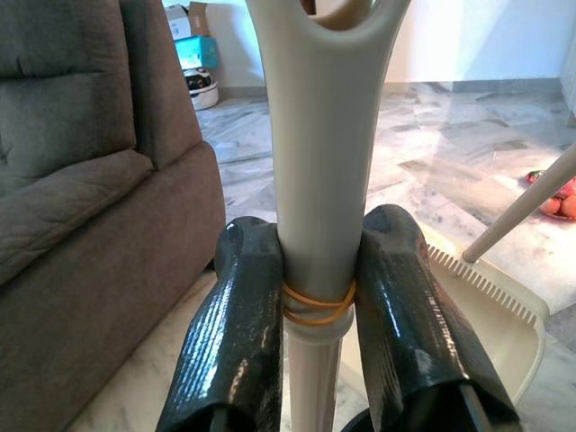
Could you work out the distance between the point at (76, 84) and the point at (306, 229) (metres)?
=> Somewhere around 0.899 m.
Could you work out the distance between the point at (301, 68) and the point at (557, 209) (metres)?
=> Somewhere around 1.415 m.
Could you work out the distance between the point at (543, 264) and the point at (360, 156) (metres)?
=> Somewhere around 1.222 m.
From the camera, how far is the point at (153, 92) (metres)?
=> It's about 0.867 m away.
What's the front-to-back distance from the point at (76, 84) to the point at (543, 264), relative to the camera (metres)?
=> 0.260 m farther.
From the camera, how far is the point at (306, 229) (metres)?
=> Depth: 0.080 m.
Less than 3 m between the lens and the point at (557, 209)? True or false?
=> true
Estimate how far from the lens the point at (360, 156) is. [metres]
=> Depth: 0.071 m.
